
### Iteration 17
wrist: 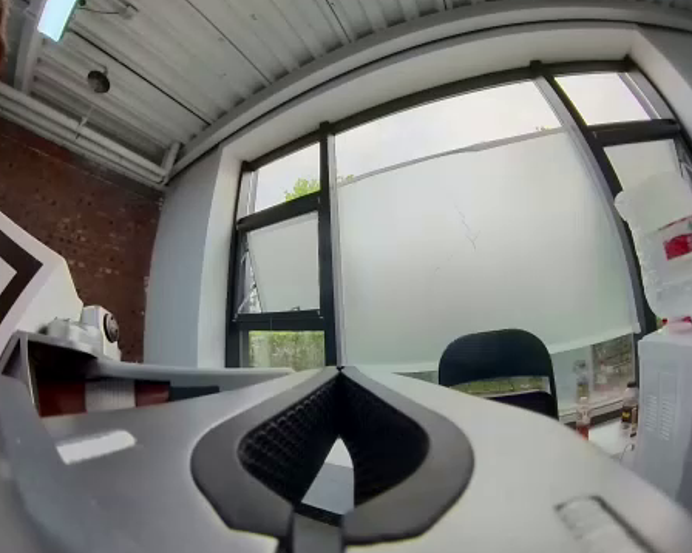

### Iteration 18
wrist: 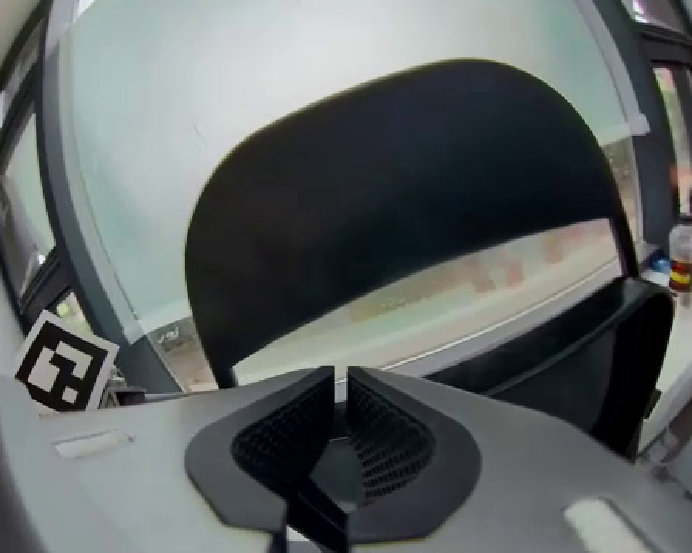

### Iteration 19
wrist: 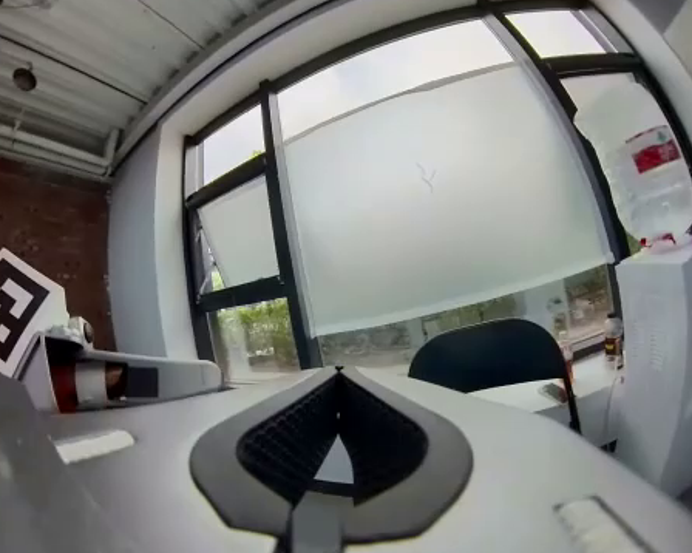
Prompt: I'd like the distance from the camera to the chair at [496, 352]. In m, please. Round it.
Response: 0.6m.

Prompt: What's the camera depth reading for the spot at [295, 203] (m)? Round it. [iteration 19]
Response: 1.3m.

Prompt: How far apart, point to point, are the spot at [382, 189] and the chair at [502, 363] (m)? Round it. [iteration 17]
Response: 1.2m.

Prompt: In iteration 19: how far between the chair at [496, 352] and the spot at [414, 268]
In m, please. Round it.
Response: 0.6m.

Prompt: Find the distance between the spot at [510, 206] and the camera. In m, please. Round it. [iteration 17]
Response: 1.1m.

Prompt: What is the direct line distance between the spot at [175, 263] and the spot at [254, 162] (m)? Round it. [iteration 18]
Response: 0.5m.

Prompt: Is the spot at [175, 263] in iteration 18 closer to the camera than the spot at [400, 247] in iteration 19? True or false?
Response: True.

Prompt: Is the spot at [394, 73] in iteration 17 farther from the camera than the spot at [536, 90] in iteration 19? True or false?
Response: True.

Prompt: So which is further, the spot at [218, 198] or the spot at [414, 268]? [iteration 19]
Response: The spot at [218, 198].

